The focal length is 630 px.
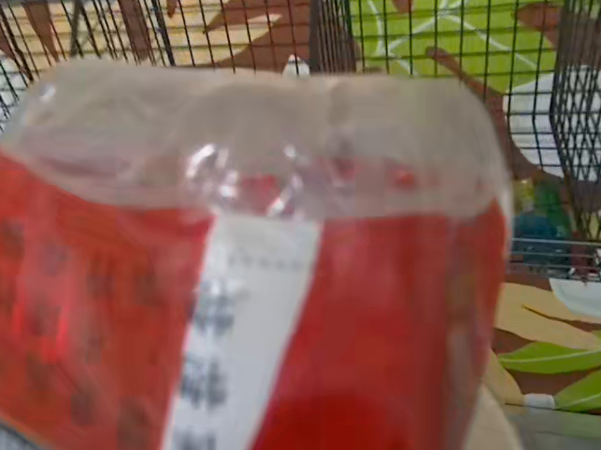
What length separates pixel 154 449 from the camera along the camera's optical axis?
5.6 centimetres

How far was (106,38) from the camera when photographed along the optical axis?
411mm

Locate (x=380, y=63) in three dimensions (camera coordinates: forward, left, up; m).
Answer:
(0.401, -0.049, 0.097)

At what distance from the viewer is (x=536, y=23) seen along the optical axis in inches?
14.65

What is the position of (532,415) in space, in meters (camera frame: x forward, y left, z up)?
(0.565, -0.181, -0.140)

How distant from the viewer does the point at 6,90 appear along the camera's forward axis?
45.2 centimetres

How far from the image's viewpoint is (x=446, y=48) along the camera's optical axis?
38.9cm

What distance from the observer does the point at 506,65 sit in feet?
1.285

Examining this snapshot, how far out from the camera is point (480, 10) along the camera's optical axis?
1.218ft

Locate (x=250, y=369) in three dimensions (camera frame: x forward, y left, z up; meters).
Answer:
(0.054, 0.004, -0.011)

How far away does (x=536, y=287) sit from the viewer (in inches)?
19.74

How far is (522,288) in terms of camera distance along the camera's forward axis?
0.506 m

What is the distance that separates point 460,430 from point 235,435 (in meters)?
0.021
